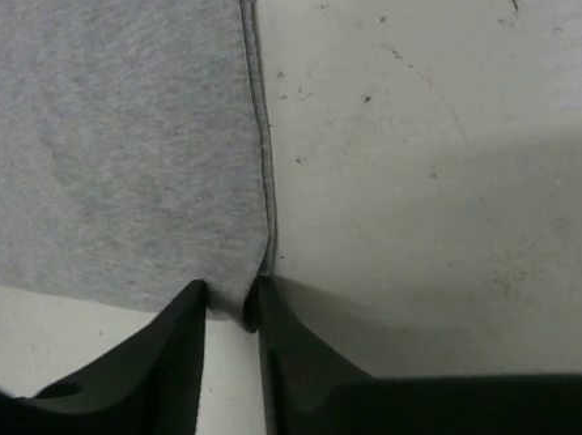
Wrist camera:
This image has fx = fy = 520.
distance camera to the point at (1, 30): 9 in
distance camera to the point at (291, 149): 5 in
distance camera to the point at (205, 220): 6 in
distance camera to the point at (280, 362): 3 in
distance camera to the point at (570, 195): 4 in
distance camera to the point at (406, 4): 5 in
